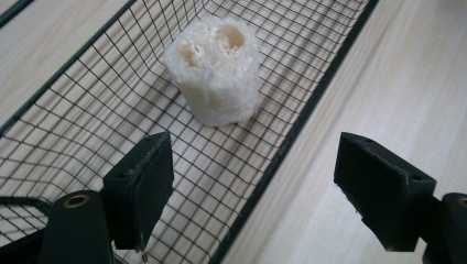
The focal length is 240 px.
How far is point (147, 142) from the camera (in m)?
0.087
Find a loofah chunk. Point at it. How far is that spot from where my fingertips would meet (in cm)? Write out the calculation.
Where the fingertips would meet: pixel (255, 145), depth ≈ 11.2 cm
Loofah chunk: pixel (216, 68), depth ≈ 14.0 cm
Ahead = object depth - fingertip depth = 14.0 - 11.2 = 2.8 cm
Right of the fingertips ≈ -2.0 cm
Down from the fingertips ≈ -4.4 cm
Distance = √(ahead² + right² + down²) = √(2.8² + (-2.0)² + (-4.4)²) = 5.6 cm
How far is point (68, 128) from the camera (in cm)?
21.5
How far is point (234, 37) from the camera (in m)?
0.152
